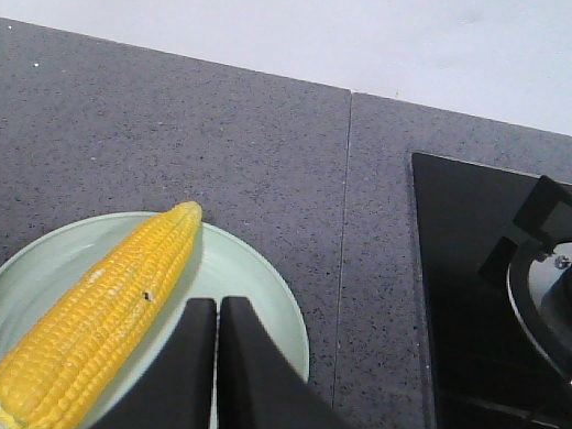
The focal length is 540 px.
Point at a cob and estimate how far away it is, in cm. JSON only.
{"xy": [42, 388], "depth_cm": 26.1}
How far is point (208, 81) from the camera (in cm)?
58.2
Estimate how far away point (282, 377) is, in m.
0.09
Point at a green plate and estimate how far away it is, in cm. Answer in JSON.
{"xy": [226, 267], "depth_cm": 37.6}
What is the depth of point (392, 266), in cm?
41.4
